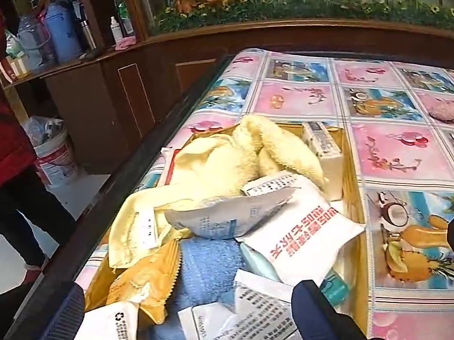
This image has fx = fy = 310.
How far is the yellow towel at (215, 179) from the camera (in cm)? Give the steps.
True size ≈ 16.9 cm
Endpoints: (113, 222), (303, 143)
Apparent size = √((303 - 113)² + (222 - 143)²) = 206 px
Depth = focal length × true size / apparent size = 310 × 16.9 / 206 = 25.4 cm
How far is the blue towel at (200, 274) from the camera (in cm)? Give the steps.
True size ≈ 3.6 cm
Endpoints: (180, 270), (233, 281)
Apparent size = √((233 - 180)² + (281 - 270)²) = 54 px
Depth = focal length × true size / apparent size = 310 × 3.6 / 54 = 20.7 cm
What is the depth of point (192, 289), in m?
0.193
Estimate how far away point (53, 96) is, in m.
1.563
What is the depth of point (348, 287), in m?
0.180
